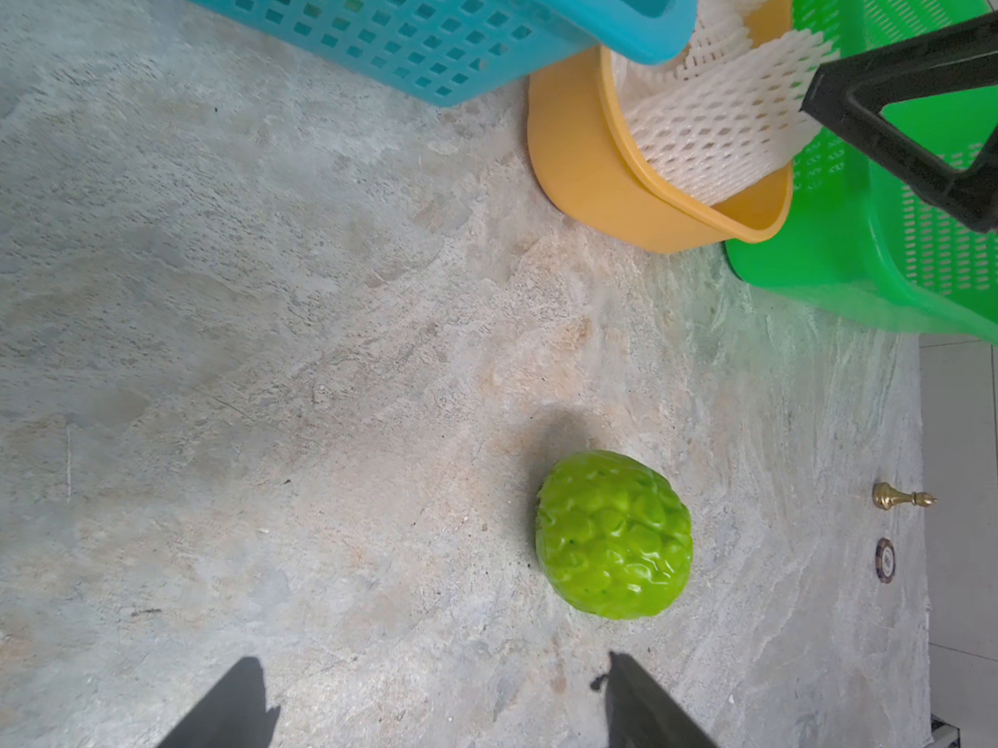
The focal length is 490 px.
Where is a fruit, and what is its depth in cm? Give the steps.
Position in the image: (613, 514)
Opposite edges: (536, 534), (691, 534)
Span in the image = 691 - 536 = 155 px
True span ~ 6.6 cm
Depth = focal length * true span / span in the image = 490 * 6.6 / 155 = 20.9 cm
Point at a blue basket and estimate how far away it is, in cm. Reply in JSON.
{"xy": [442, 13], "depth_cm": 16.6}
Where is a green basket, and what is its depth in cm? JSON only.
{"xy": [871, 253], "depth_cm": 26.4}
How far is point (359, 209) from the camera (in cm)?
21.2
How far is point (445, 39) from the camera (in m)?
0.18
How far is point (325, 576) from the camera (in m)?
0.20
